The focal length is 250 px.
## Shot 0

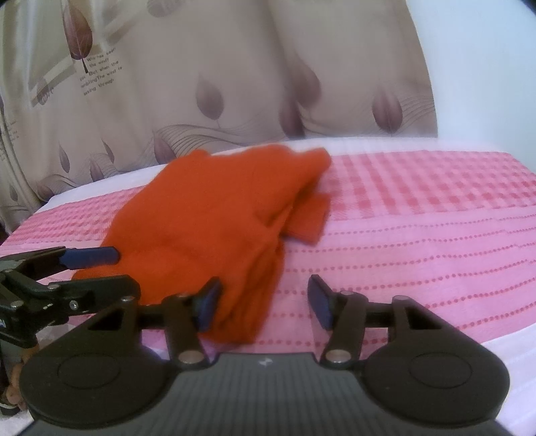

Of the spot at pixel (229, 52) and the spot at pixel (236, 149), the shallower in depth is the spot at pixel (229, 52).
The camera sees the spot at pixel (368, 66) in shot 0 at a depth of 31.4 cm.
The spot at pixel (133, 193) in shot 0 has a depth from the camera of 38.5 cm.
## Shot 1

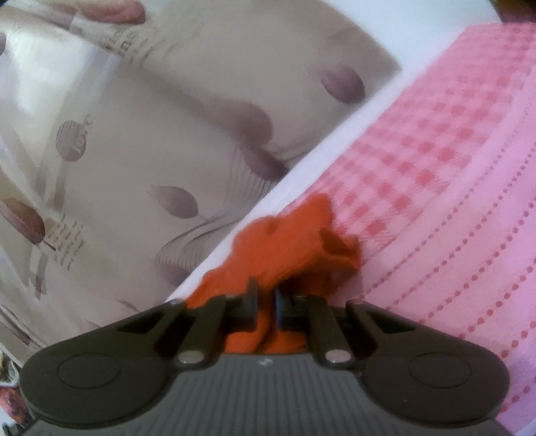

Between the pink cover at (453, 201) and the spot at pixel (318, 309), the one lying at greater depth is the pink cover at (453, 201).
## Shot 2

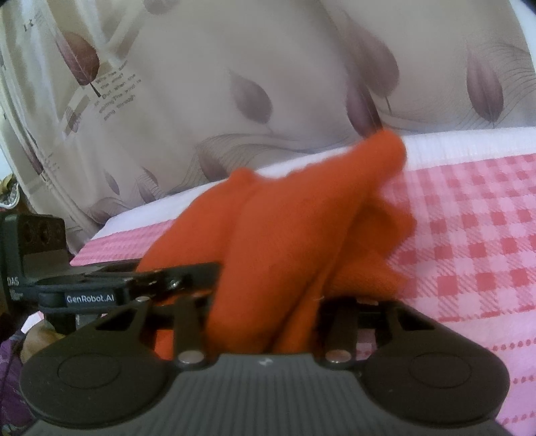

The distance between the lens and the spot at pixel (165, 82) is 33.4 cm.
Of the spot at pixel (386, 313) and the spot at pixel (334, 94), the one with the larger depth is the spot at pixel (334, 94).
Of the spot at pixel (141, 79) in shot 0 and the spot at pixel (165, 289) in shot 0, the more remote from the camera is the spot at pixel (141, 79) in shot 0.
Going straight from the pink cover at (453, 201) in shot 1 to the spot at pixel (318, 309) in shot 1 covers 11.3 cm.
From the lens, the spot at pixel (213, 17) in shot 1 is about 24.1 cm away.
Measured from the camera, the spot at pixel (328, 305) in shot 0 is 9.6 cm away.
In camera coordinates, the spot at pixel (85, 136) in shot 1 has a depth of 31.4 cm.
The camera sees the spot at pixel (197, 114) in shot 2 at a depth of 36.0 cm.
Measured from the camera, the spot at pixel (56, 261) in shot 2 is 16.8 cm away.
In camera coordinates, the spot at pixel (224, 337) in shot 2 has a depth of 7.1 cm.
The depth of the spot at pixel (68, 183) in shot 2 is 59.1 cm.
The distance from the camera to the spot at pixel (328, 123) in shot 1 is 32.4 cm.
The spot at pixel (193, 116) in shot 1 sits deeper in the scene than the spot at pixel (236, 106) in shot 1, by 4.3 cm.
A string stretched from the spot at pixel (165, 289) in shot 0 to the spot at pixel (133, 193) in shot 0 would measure 29.9 cm.
